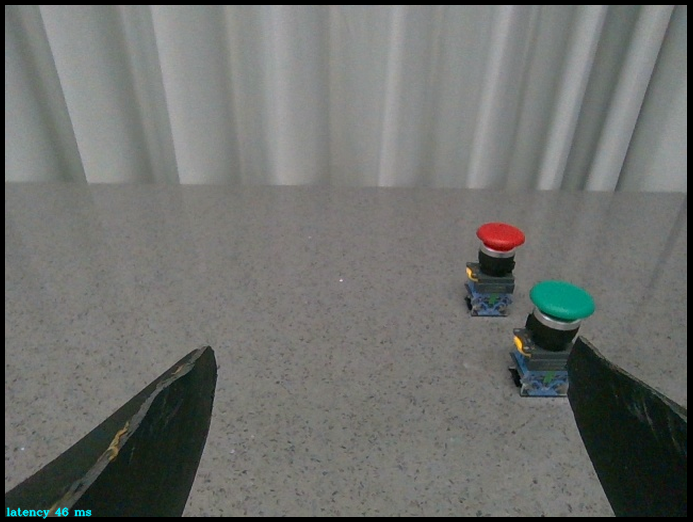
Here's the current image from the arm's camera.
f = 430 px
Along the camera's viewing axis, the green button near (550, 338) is 10.8 inches out.
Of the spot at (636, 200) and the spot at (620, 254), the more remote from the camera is the spot at (636, 200).
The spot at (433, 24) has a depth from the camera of 22.9 inches.
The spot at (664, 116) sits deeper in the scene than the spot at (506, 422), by 13.6 inches.
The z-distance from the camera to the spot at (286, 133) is 25.2 inches.
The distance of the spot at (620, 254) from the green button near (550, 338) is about 11.2 inches.
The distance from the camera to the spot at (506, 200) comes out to 25.1 inches.
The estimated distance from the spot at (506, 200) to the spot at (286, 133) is 13.6 inches.
